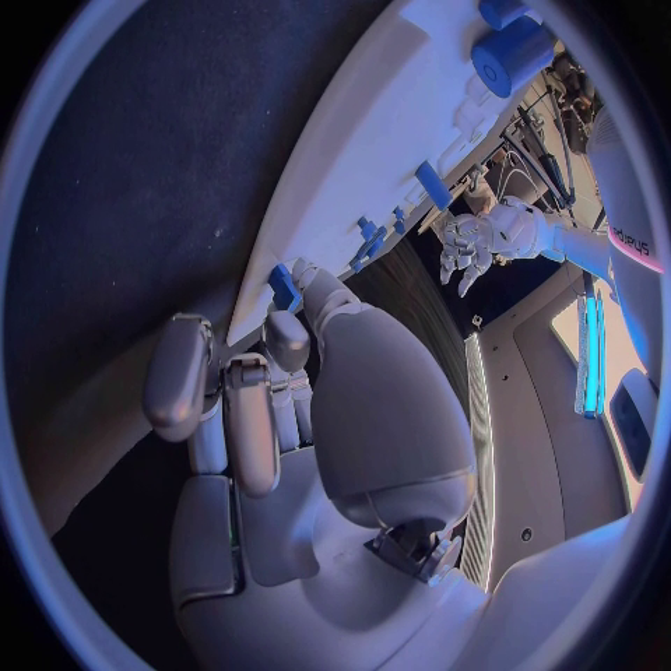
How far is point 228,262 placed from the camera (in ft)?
0.312

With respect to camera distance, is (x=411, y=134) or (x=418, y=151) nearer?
(x=411, y=134)

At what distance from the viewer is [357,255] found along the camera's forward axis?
0.299 metres

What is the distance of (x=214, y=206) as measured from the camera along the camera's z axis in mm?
61

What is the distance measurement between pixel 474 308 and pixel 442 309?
2.543ft

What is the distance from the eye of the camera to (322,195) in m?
0.075

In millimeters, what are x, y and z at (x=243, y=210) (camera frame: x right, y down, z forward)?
(-41, -48, 76)

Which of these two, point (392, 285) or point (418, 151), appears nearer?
point (418, 151)

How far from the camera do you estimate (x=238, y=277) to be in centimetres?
11.5

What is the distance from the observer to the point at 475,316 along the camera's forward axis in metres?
2.496

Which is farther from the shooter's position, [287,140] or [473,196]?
[473,196]

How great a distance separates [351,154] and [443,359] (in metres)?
1.960

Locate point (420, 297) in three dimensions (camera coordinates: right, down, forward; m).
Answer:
(0.952, -0.329, 1.848)

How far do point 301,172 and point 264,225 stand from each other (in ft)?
0.106

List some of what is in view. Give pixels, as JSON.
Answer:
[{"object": "thick blue cylinder", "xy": [510, 58]}]

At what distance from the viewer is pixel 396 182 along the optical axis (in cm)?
12.6

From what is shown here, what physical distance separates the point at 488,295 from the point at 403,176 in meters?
3.349

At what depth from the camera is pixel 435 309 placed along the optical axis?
2069 mm
